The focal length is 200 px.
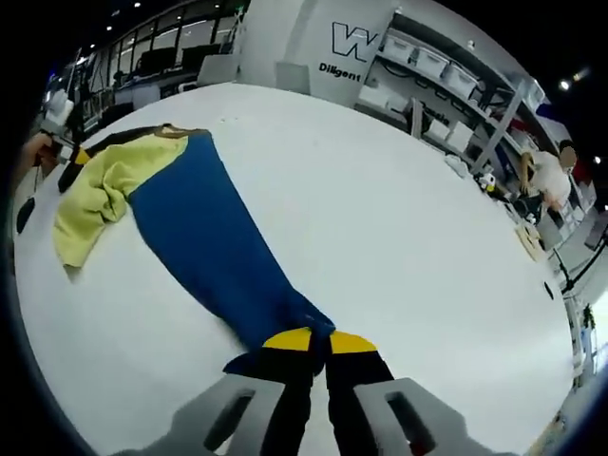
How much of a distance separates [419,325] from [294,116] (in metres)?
0.552

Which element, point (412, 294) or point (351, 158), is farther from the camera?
point (351, 158)

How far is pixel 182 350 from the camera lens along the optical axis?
107mm

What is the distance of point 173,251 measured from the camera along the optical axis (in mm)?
151

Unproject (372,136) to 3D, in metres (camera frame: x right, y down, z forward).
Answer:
(0.174, -0.307, 0.535)

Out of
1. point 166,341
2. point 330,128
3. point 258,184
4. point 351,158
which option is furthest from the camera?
point 330,128

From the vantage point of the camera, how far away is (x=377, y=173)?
36.0 cm

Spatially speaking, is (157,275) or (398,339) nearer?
(157,275)

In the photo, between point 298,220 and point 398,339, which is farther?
point 298,220

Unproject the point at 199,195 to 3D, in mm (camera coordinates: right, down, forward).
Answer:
(-134, -49, 201)

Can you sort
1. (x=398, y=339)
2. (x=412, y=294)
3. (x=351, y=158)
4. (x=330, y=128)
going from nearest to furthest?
(x=398, y=339) < (x=412, y=294) < (x=351, y=158) < (x=330, y=128)

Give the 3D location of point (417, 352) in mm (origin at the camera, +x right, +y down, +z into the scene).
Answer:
(98, 111, 151)

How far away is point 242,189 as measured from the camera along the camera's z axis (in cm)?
23.2

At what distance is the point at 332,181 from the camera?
294 mm

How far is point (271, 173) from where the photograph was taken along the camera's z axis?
0.882 ft

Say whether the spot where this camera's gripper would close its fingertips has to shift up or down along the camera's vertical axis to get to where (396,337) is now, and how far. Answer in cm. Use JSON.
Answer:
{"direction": "down", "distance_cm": 3.8}

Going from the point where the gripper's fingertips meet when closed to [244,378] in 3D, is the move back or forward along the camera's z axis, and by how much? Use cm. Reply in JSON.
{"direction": "back", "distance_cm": 7.2}

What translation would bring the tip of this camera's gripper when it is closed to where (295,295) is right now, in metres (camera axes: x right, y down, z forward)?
(-0.027, -0.007, 0.032)

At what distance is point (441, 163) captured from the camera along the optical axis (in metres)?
0.623

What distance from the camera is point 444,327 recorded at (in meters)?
0.175

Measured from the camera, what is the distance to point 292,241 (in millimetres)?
200

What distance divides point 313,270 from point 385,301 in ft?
0.253

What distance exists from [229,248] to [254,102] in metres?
0.585

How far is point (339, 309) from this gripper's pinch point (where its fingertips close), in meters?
0.040

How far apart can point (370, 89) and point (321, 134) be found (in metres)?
1.601

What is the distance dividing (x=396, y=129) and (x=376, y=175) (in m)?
0.606

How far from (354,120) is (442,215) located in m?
0.489
